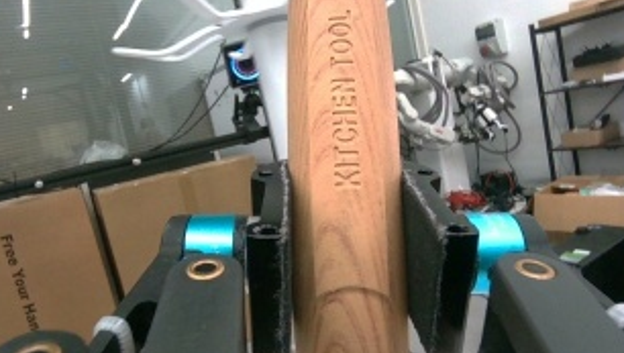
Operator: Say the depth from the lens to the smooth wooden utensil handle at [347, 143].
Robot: 9.6 cm
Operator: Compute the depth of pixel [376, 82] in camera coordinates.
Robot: 10.2 cm
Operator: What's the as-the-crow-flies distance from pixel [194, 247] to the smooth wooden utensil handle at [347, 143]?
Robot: 3.8 cm
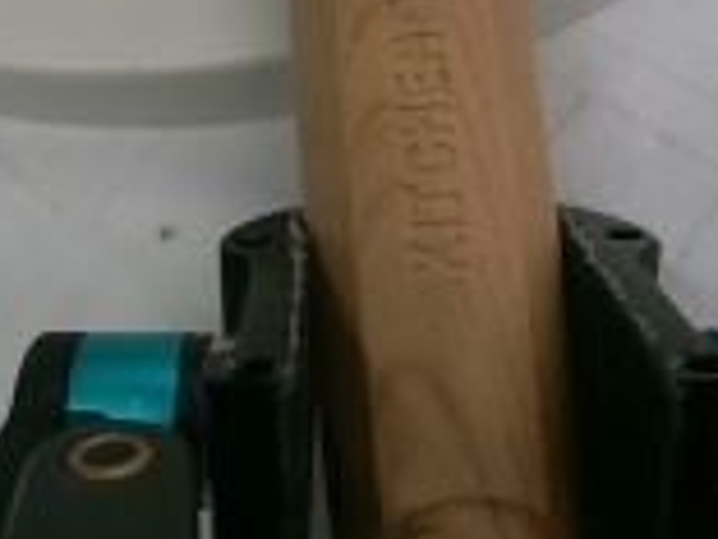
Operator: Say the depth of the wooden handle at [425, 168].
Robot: 8.4 cm
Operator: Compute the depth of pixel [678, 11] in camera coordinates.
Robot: 11.7 cm
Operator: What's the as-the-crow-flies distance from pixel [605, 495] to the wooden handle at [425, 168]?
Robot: 3.0 cm
